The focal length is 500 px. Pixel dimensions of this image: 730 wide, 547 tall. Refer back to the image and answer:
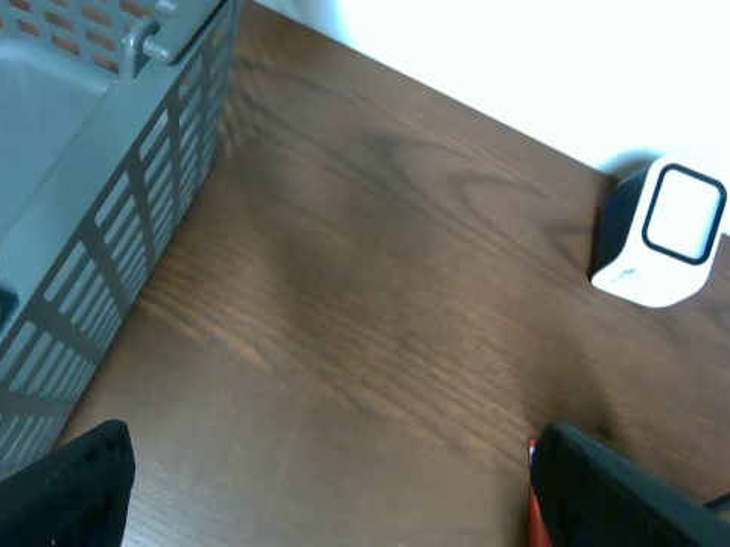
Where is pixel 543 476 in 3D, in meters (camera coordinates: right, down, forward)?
(0.033, 0.038, 0.094)

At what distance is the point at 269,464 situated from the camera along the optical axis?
1.254 feet

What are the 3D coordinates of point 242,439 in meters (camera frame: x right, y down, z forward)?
(-0.097, 0.131, 0.382)

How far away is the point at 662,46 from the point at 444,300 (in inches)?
11.14

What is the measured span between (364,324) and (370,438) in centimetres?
9.7

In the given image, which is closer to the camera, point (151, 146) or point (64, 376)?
point (151, 146)

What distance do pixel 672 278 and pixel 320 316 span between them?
330 millimetres

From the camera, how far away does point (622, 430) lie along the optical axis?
47.6 cm

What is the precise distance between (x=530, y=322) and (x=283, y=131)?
303mm

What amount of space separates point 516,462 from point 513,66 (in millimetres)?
375

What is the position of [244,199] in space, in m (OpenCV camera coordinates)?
(-0.112, -0.068, 0.448)

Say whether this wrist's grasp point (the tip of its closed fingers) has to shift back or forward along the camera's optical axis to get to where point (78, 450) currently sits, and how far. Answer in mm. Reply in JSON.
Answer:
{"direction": "back", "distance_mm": 17}

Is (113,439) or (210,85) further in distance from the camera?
(210,85)

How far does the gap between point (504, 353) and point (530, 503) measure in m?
0.13

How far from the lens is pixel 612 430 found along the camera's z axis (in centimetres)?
47.3

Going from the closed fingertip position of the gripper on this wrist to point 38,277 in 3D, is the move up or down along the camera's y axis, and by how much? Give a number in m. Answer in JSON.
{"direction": "up", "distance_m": 0.033}

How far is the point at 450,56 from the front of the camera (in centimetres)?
51.2

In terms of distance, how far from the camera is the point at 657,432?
0.48 m

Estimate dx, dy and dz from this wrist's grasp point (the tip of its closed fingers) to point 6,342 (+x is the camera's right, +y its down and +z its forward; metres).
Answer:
(-0.109, -0.011, 0.057)

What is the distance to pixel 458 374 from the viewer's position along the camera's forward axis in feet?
1.47

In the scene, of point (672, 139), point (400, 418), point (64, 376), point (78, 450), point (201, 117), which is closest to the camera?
point (78, 450)

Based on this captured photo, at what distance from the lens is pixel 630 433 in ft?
1.56

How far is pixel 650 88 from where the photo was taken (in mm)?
471

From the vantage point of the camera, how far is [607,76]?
47.5cm

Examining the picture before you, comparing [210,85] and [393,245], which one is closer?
[210,85]

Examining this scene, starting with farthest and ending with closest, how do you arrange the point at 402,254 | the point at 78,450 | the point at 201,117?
the point at 402,254 → the point at 201,117 → the point at 78,450

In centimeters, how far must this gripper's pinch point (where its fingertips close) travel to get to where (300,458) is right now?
31.9
